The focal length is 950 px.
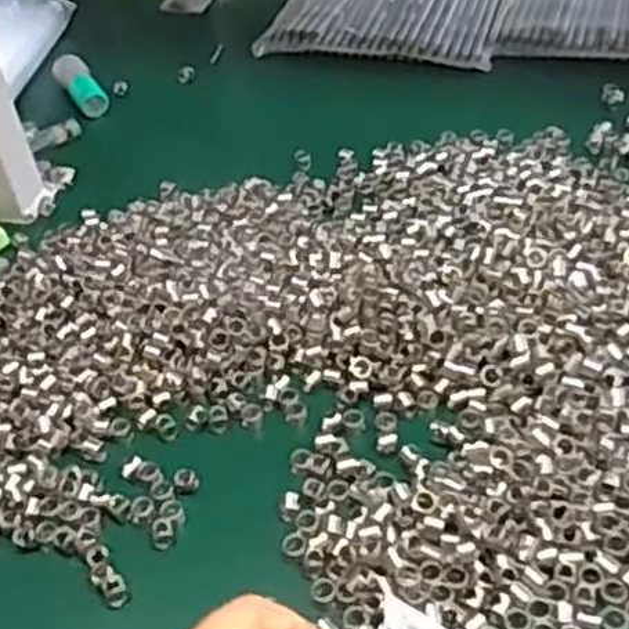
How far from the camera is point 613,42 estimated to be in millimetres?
693

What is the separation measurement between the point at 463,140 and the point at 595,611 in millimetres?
340

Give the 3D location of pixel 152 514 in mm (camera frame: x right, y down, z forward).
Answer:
(-72, 89, 431)

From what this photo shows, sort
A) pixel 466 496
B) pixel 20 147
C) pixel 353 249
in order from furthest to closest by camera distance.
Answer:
pixel 20 147
pixel 353 249
pixel 466 496

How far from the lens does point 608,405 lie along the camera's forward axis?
43.1cm

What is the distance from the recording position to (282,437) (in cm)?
46.1

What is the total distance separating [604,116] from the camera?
0.631 metres

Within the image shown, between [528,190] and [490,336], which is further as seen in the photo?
[528,190]

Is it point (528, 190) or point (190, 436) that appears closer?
point (190, 436)

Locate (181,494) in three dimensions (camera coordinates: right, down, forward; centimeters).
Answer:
(-6.0, 8.1, 43.9)

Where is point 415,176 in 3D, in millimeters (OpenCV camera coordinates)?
(64, -88, 599)

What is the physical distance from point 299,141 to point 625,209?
0.250m

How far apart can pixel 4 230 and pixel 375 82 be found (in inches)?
11.63

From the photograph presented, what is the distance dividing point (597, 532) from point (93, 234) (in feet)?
1.105

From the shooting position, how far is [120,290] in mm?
524

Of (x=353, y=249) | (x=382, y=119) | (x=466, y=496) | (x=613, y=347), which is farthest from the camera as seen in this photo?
(x=382, y=119)

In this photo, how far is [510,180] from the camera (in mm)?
585

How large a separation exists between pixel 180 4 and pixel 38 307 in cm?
41.6

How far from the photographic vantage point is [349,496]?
16.59 inches

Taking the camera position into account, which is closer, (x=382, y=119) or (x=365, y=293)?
(x=365, y=293)

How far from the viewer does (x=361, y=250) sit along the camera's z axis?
538mm

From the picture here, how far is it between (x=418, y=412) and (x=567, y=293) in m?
0.098

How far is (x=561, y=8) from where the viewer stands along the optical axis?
732mm
